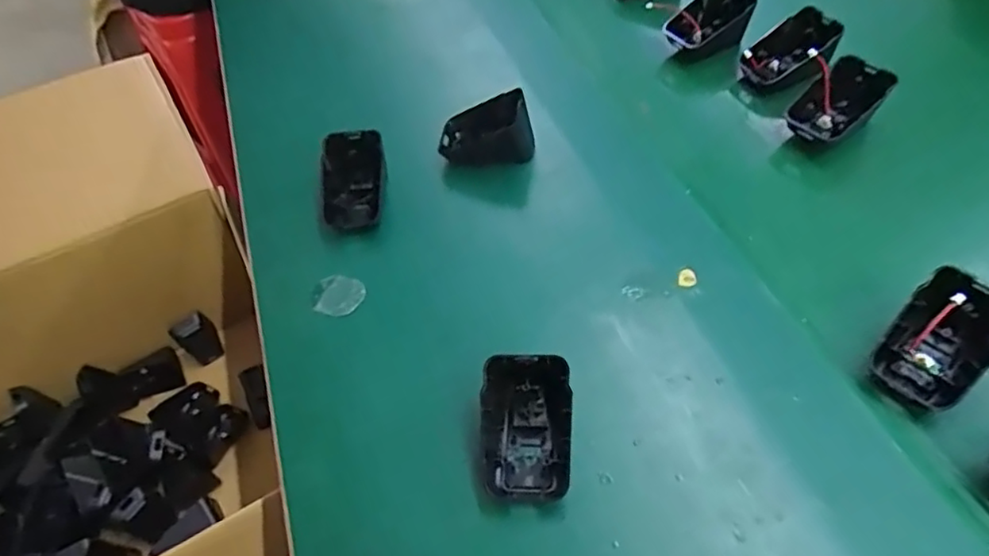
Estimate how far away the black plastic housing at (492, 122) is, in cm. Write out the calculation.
Endpoints: (438, 144), (535, 144)
Actual span ≈ 7.0 cm
Span in the image = 535 - 438 = 97 px
Focal length ≈ 610 px
Depth = focal length * actual span / span in the image = 610 * 7.0 / 97 = 44.0 cm
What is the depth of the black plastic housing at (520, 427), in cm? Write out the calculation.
Endpoints: (526, 354), (526, 501)
Actual span ≈ 7.3 cm
Span in the image = 501 - 354 = 147 px
Depth = focal length * actual span / span in the image = 610 * 7.3 / 147 = 30.3 cm
